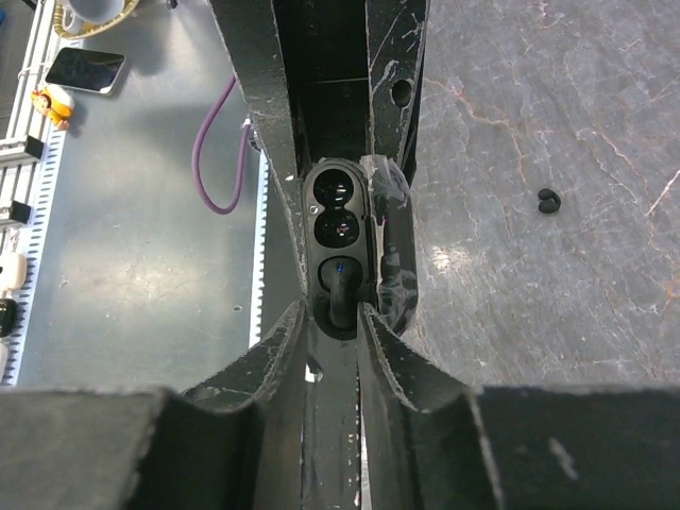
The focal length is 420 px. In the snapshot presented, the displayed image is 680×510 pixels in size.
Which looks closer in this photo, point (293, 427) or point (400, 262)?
point (293, 427)

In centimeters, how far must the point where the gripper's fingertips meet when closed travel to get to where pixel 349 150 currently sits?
6.4

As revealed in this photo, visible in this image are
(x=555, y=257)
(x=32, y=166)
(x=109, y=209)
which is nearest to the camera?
(x=555, y=257)

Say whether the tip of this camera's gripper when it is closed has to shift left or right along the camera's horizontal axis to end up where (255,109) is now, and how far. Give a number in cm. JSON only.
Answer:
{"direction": "left", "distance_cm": 2.8}

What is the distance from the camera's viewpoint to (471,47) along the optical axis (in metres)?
0.504

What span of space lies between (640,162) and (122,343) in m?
0.626

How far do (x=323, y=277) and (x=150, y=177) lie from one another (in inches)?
19.98

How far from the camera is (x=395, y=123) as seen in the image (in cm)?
15.1

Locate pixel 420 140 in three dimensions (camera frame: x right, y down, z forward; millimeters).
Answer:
(97, -136, 490)

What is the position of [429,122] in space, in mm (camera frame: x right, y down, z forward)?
(109, -158, 493)

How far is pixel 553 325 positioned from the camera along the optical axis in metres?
0.404

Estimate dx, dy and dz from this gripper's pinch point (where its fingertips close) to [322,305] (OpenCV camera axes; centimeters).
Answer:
(-0.4, -0.2, 0.7)

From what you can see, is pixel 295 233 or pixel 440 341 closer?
pixel 295 233

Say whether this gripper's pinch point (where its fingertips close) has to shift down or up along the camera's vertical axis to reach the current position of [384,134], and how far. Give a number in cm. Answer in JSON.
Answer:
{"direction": "up", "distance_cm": 6.5}

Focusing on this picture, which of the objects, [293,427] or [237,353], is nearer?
[293,427]

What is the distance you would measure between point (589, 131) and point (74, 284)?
0.665 m

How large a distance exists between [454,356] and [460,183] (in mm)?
189

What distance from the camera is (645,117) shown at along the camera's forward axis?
0.430m

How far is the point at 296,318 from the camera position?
128mm

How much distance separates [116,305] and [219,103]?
30.2 centimetres

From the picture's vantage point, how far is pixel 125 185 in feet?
1.922

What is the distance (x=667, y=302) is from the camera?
38.3cm

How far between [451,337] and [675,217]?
0.806ft

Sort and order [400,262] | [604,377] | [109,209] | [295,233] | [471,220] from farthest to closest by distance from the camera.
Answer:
[109,209] → [471,220] → [604,377] → [295,233] → [400,262]

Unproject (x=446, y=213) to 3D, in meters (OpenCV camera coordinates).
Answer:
(0.120, -0.047, 0.459)

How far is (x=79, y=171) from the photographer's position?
0.617 metres

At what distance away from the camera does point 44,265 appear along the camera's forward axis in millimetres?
587
